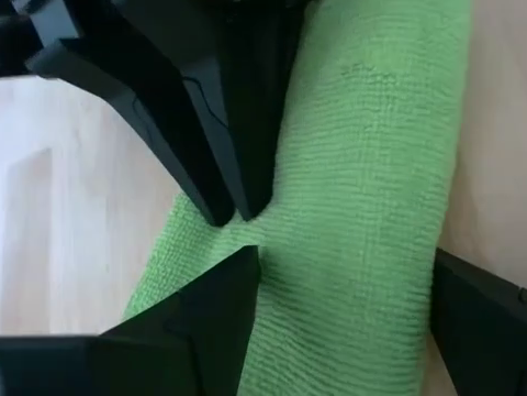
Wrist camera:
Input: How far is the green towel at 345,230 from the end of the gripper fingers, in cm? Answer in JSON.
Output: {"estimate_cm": 1.8}
